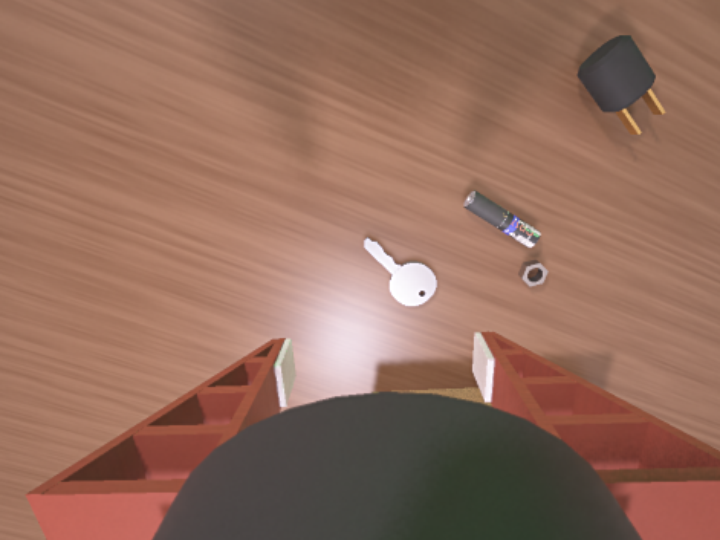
Tell me the distance from the viewpoint to point (644, 302).
Answer: ~23.1 cm.
Tell me the distance from the viewpoint to the key at (405, 277).
Answer: ~22.2 cm.
Tell me the distance from the viewpoint to the battery at (502, 219).
Answer: ~20.3 cm.
